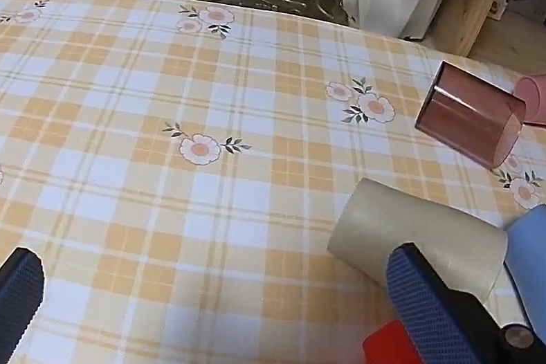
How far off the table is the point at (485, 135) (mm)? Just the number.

35

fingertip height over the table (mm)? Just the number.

132

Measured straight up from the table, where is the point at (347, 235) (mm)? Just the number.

36

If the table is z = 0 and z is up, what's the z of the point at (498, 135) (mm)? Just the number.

41

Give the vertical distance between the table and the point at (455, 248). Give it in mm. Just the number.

64

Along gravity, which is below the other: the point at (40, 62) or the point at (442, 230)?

point at (40, 62)

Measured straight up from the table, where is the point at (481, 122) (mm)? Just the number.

44

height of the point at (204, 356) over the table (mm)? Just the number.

0

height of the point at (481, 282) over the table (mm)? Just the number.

64

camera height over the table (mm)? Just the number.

249

